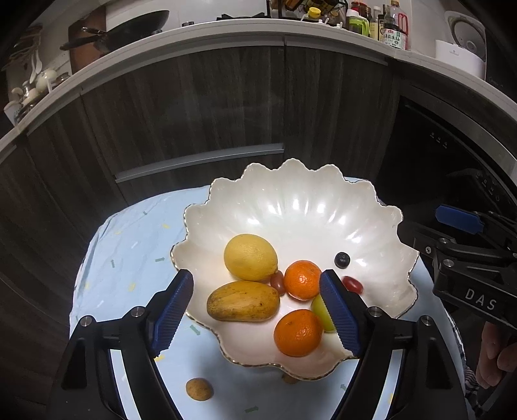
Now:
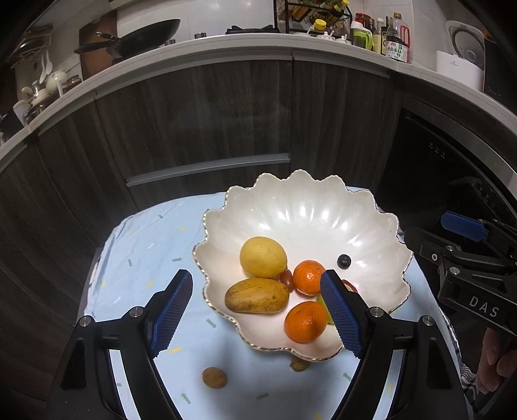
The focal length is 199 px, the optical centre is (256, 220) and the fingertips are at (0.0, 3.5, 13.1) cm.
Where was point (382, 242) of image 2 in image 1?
[384, 238]
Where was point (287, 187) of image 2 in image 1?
[278, 178]
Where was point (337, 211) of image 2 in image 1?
[334, 204]
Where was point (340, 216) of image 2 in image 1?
[338, 209]
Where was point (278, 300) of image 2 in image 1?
[266, 307]
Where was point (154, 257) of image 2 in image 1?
[137, 257]
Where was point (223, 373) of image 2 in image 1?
[208, 385]
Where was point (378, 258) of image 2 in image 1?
[380, 256]
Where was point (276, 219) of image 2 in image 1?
[266, 213]
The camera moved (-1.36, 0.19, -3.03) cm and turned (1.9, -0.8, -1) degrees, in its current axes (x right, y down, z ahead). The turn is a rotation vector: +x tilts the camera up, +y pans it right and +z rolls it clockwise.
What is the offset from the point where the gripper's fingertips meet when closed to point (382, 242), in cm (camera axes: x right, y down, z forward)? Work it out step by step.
In image 1: (384, 238)
Lens distortion: too large to triangulate
Depth ~ 25.2 cm
Right of the camera ~ 18.8 cm
Down from the camera ~ 3.3 cm
From the fingertips = (right, down, depth) - fingertips = (18.8, 3.3, 25.2) - (0.0, 3.5, 13.1) = (18.8, -0.2, 12.1) cm
Between the fingers? no
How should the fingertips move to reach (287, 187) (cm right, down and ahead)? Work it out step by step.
In image 1: (278, 178)
Lens distortion: small
Corrected for the turn = (278, 178) rotated by (-1.9, 0.8, 1) degrees = (281, 185)
Parallax in x = 281 - 287 = -6 px, too small to triangulate
Depth ~ 33.2 cm
Right of the camera ~ 5.4 cm
Down from the camera ~ -5.5 cm
From the fingertips = (right, down, depth) - fingertips = (5.4, -5.5, 33.2) - (0.0, 3.5, 13.1) = (5.4, -9.0, 20.1) cm
Between the fingers? no
